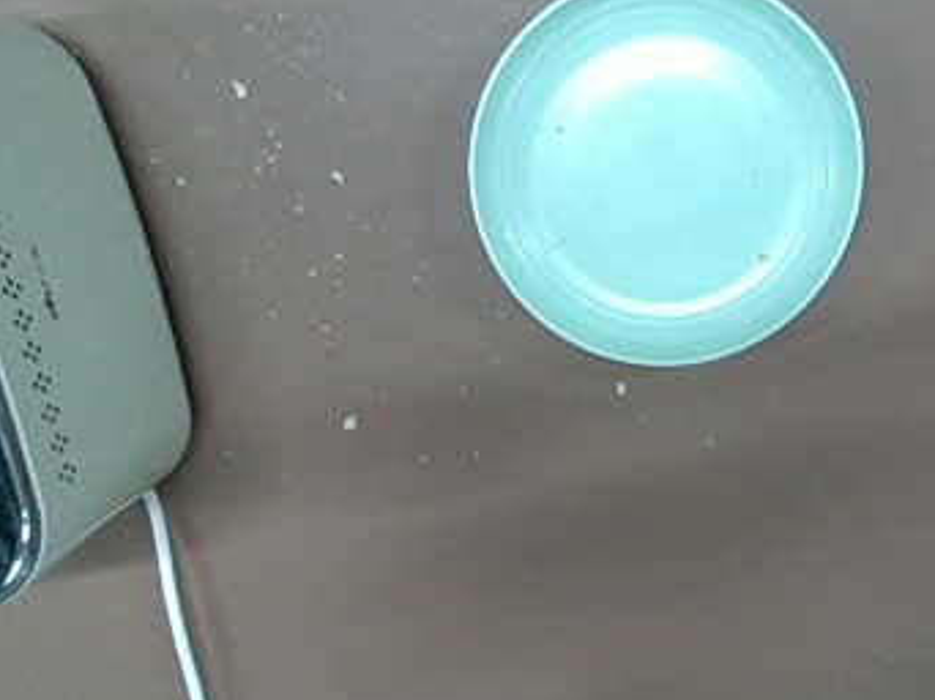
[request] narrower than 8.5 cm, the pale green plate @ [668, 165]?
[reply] no
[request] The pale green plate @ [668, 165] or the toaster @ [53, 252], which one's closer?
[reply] That's the toaster.
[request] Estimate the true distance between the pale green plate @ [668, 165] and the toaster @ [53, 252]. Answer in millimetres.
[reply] They're about 292 mm apart.
